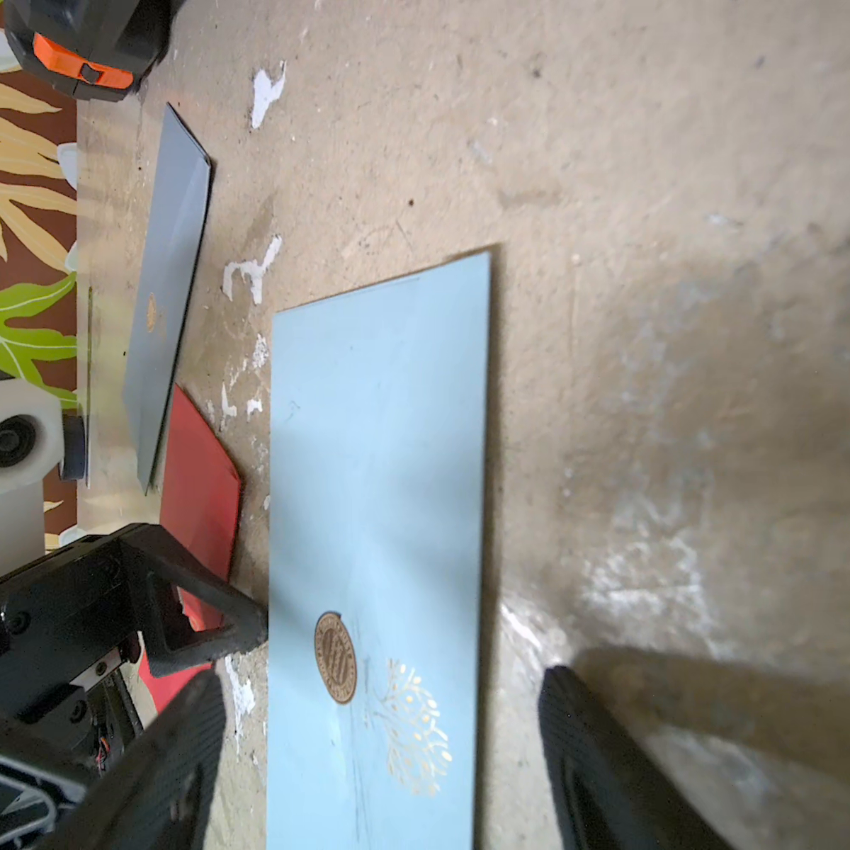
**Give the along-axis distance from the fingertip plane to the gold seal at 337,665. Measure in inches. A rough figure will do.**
2 in

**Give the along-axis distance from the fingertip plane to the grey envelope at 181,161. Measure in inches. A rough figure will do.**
10 in

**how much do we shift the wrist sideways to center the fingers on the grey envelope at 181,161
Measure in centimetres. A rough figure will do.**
left: 12 cm

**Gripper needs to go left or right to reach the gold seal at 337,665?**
left

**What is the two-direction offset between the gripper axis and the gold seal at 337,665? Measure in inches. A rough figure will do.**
left: 1 in / down: 2 in

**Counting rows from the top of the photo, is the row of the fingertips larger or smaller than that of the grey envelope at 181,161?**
larger

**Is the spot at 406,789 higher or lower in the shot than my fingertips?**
lower

